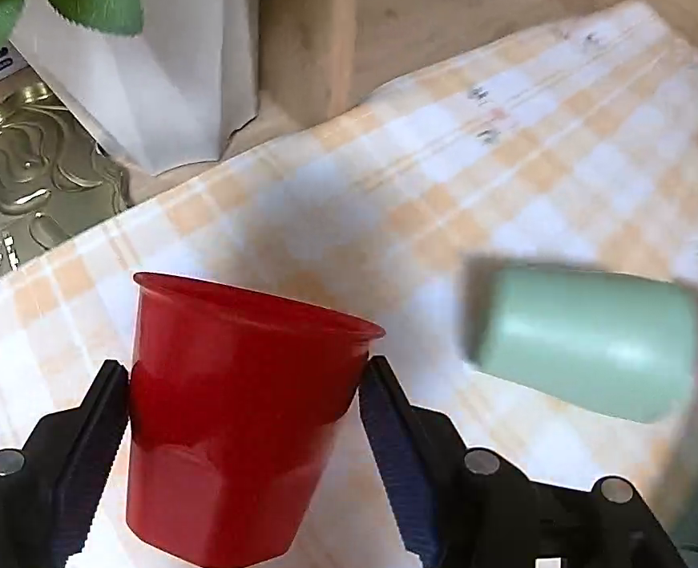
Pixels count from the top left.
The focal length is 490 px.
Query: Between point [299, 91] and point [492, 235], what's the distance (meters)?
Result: Around 0.164 meters.
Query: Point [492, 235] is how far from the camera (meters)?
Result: Around 0.291 meters.
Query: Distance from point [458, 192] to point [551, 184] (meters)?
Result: Around 0.074 meters.
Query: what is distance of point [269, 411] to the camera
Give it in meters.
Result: Around 0.097 meters.
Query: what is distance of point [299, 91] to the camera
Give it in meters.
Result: Around 0.326 meters.
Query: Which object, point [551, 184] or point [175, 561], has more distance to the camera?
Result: Point [551, 184].
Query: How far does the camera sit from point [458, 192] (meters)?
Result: Around 0.305 meters.
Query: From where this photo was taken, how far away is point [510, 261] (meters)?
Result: Around 0.282 meters.
